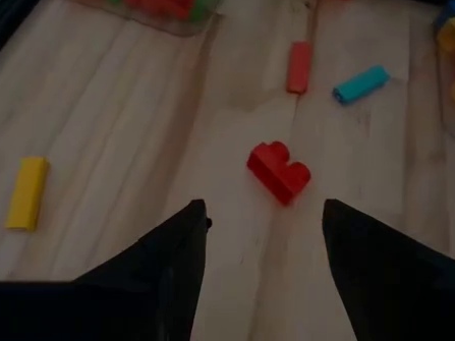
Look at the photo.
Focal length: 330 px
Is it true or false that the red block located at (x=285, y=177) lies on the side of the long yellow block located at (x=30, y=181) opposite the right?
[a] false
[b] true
a
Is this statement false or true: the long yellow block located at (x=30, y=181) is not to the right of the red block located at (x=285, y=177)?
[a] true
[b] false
a
